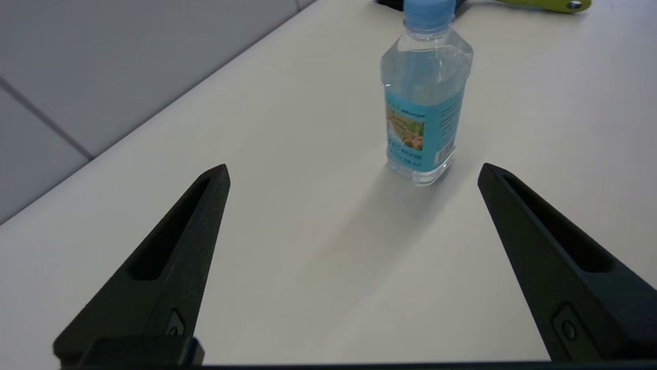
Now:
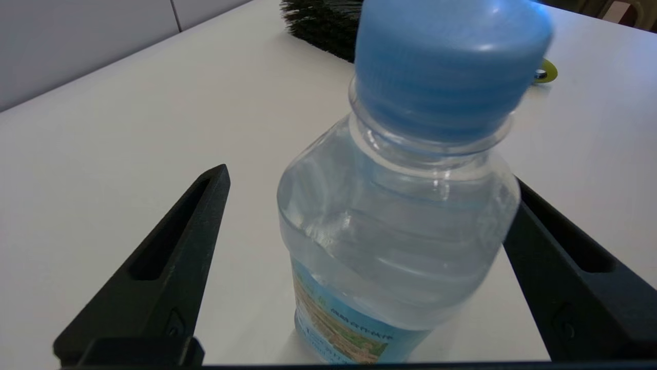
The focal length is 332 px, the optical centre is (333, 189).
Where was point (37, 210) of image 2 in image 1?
[249, 120]
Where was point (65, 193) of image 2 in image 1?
[260, 111]
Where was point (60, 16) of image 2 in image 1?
[241, 13]
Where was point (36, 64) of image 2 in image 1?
[230, 44]
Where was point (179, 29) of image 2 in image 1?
[298, 8]
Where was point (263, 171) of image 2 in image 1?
[365, 92]
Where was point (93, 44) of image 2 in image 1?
[255, 28]
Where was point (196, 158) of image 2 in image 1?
[325, 88]
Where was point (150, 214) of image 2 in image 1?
[305, 118]
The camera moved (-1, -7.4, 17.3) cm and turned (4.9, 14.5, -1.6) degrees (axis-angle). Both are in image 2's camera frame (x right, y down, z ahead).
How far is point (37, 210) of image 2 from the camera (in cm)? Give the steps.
Match in image 1: (249, 120)
Lens distortion: small
With the camera's turn undone = (249, 120) rotated by (-4.9, -14.5, 1.6) degrees = (155, 140)
Disparity in x = 155 - 37 = 118 px
Pixels from centre = 155 - 333 = -178 px
Depth = (focal length · move right - pixels from centre · move ahead) / disparity = (332 · (-1) - (-178) · 17.3) / 118 = (-332 - (-3079.4)) / 118 = 2747.4 / 118 = 23.3 cm
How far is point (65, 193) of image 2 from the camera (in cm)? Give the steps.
Match in image 1: (260, 111)
Lens distortion: small
With the camera's turn undone = (260, 111) rotated by (-4.9, -14.5, 1.6) degrees = (169, 131)
Disparity in x = 169 - 65 = 104 px
Pixels from centre = 169 - 333 = -164 px
Depth = (focal length · move right - pixels from centre · move ahead) / disparity = (332 · (-1) - (-164) · 17.3) / 104 = (-332 - (-2837.2)) / 104 = 2505.2 / 104 = 24.1 cm
